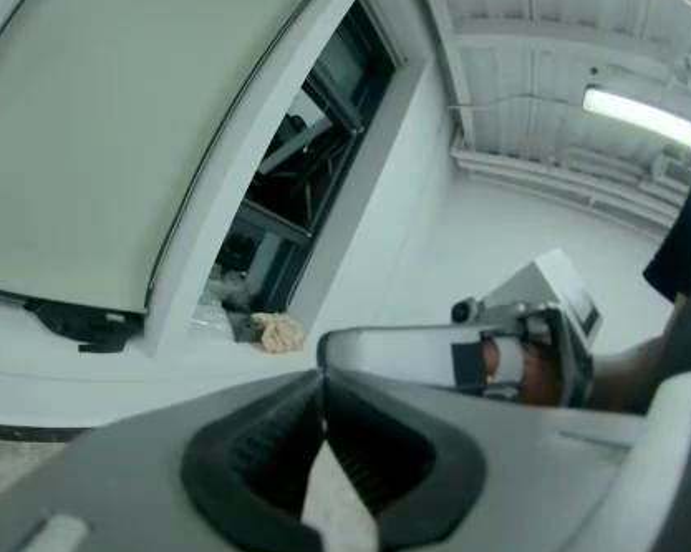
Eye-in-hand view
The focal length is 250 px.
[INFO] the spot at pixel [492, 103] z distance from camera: 1.71 metres.
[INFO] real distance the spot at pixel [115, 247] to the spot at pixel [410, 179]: 1.75 metres.
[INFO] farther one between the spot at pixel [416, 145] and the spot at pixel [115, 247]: The spot at pixel [416, 145].
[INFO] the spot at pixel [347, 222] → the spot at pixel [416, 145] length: 0.81 metres.
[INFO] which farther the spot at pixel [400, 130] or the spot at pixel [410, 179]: The spot at pixel [410, 179].
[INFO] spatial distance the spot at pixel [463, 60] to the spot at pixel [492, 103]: 0.57 metres.
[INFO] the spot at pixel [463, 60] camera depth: 1.33 metres.
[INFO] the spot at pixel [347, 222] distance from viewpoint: 1.42 metres.
